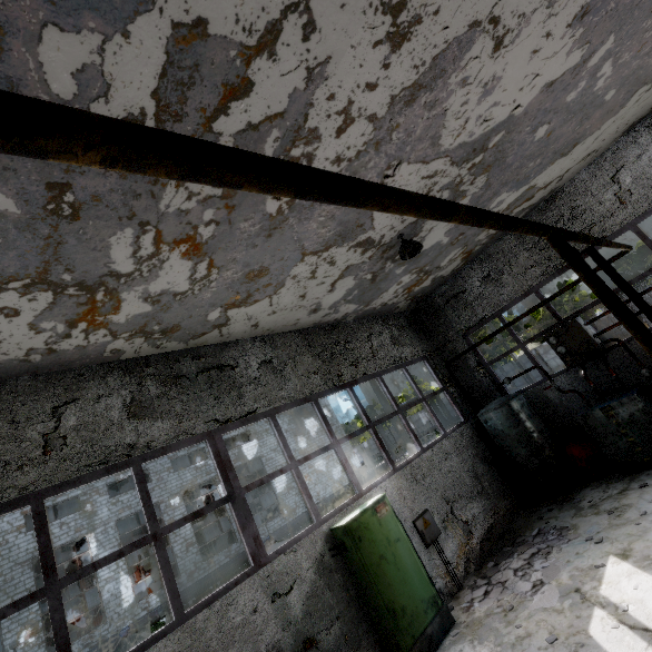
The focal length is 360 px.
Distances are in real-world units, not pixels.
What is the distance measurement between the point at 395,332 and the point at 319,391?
440 cm

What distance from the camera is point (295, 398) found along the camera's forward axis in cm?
831

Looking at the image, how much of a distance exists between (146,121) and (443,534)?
9.66m

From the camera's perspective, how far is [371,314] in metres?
11.7

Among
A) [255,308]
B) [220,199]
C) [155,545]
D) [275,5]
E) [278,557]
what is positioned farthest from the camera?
[255,308]

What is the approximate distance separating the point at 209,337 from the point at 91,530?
942 inches

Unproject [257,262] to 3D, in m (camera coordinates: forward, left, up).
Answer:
(6.00, 1.17, 1.09)

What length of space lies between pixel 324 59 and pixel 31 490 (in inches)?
260

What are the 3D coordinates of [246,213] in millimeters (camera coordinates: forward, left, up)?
(4857, 1103, 1559)

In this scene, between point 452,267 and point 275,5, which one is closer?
point 275,5

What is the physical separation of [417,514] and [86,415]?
7238 mm

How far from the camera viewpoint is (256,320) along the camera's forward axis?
7.95 meters

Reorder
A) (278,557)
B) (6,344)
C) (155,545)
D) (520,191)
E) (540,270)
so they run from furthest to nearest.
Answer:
(540,270) > (520,191) > (278,557) > (155,545) > (6,344)

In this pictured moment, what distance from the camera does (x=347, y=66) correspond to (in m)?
3.72

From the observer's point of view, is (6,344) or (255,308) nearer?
(6,344)

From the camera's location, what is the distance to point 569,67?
18.3 feet

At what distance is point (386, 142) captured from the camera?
5021 mm

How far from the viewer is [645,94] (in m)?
7.61

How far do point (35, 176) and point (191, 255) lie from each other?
2.08 m

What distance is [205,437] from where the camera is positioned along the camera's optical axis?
669cm

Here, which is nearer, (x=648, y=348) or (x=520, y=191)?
(x=648, y=348)

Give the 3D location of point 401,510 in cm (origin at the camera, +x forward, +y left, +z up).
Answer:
(823, -170, -419)

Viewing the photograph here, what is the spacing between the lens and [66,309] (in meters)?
4.76
